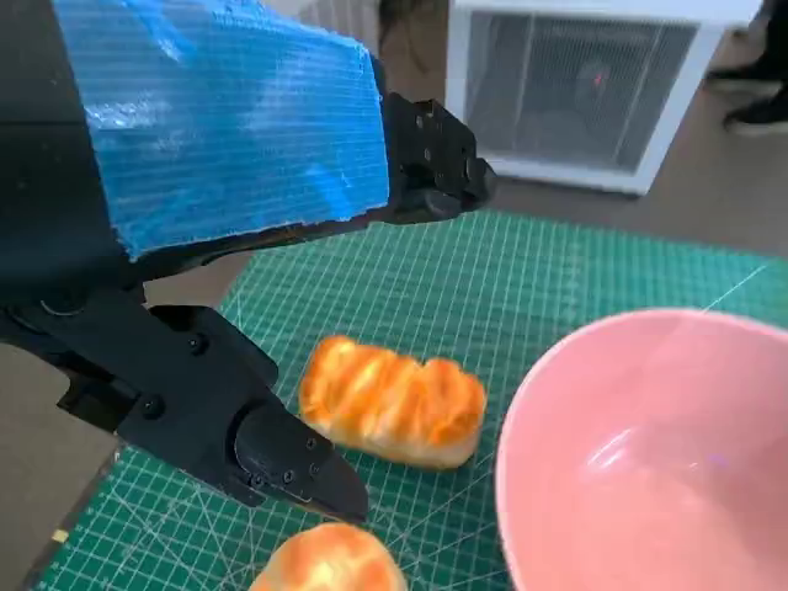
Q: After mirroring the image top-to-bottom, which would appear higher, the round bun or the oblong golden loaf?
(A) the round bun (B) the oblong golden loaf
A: A
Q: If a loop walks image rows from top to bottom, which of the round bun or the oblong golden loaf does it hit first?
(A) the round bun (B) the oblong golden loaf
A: B
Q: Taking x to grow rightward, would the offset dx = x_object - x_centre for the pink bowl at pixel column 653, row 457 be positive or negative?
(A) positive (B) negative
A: A
